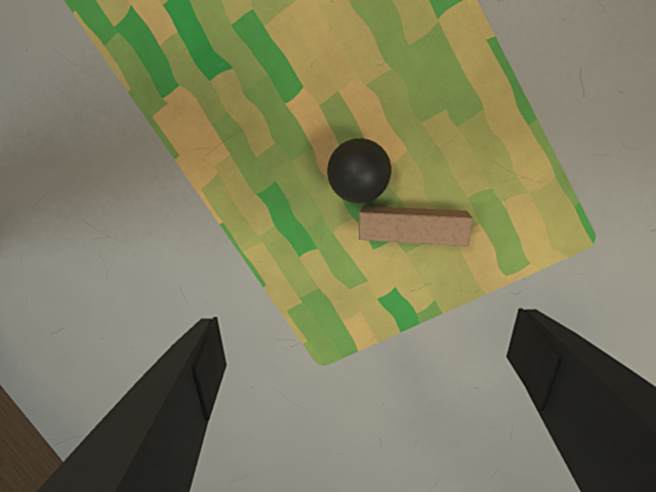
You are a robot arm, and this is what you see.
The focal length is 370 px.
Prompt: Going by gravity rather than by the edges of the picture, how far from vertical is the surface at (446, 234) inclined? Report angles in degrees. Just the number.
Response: 90

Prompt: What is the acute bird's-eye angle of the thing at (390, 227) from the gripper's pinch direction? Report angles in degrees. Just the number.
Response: 2

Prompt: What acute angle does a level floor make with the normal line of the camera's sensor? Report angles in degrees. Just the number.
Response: 69

